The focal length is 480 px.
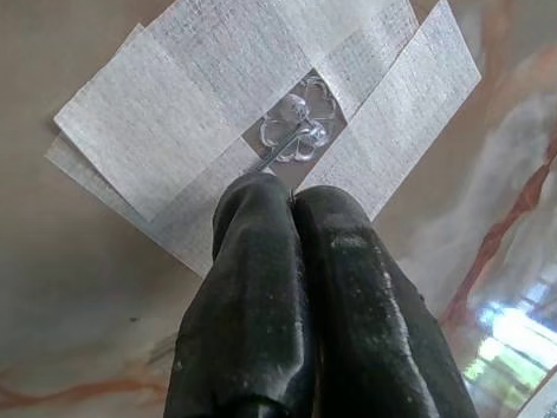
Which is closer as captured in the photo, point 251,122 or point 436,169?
point 251,122

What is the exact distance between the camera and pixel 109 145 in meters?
0.097

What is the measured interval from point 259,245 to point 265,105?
0.049 meters

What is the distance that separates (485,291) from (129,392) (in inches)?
5.67

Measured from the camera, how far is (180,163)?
10.8 cm

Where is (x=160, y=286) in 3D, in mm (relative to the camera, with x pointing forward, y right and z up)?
(117, -29, -19)

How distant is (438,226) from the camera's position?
0.165 meters

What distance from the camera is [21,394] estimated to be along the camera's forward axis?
10.8 centimetres

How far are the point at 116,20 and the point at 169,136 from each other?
27mm

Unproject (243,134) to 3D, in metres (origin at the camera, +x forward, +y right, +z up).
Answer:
(0.115, -0.009, 0.018)

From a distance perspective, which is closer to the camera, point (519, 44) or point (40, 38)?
point (40, 38)

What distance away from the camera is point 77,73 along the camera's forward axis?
0.289 feet

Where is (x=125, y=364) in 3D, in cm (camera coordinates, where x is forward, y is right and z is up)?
(12.1, -3.9, -3.9)

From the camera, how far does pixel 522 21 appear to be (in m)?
0.147

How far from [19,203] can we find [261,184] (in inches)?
1.99

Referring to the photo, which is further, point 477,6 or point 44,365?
point 477,6

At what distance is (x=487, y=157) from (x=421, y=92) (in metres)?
0.042

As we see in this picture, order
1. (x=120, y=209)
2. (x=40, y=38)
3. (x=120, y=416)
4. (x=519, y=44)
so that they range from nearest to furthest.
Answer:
1. (x=40, y=38)
2. (x=120, y=209)
3. (x=120, y=416)
4. (x=519, y=44)

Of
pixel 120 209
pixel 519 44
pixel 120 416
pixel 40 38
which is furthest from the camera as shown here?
pixel 519 44

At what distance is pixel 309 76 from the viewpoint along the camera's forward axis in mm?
118

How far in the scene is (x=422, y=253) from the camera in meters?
0.167

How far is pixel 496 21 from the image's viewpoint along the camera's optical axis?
5.56 inches
